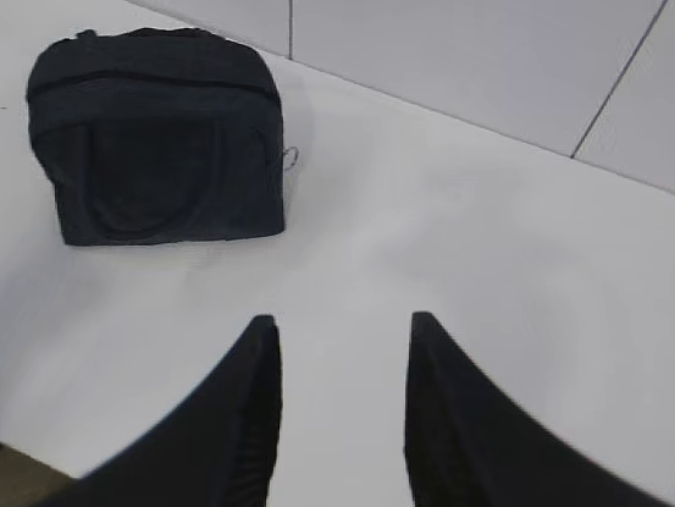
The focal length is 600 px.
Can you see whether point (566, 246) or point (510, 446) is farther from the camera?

Point (566, 246).

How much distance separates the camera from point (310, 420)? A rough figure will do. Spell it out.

Fifty-eight centimetres.

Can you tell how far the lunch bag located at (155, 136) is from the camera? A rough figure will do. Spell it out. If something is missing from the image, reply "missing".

Fifty-four centimetres.

